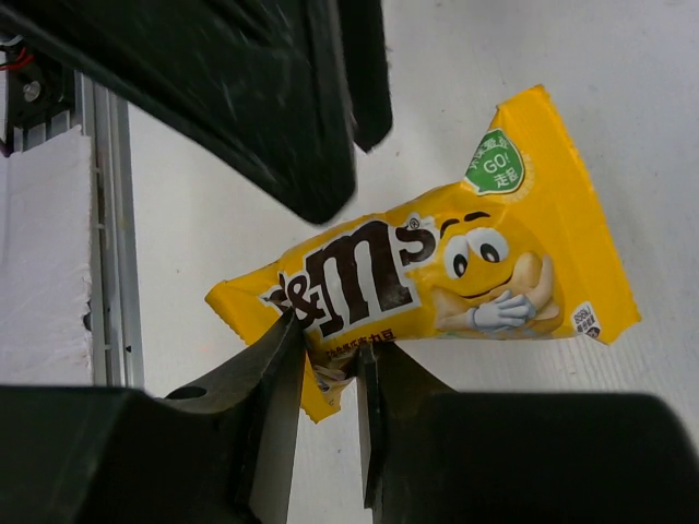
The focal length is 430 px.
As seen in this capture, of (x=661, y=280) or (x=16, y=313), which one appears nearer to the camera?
(x=661, y=280)

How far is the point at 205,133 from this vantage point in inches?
3.19

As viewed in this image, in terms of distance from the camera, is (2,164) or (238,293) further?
(2,164)

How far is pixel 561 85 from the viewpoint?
0.725 ft

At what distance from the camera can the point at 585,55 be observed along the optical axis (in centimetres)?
21.9

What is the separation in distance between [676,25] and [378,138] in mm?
168

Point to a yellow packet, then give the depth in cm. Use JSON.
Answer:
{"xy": [459, 273], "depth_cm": 9.8}

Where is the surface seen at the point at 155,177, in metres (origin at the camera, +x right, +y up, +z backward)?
(-0.143, 0.067, -0.314)

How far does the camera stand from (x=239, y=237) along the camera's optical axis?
278mm

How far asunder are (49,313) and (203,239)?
0.150 metres

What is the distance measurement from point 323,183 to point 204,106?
27 millimetres

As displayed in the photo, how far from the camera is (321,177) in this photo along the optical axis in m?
0.088

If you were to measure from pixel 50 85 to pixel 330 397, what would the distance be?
0.400m

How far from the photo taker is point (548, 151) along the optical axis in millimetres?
97

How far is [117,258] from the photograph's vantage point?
1.049ft

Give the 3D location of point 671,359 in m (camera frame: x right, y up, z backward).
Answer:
(0.141, -0.040, -0.185)

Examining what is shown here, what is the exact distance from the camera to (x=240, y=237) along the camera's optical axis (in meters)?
0.278

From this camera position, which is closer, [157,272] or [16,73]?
[157,272]
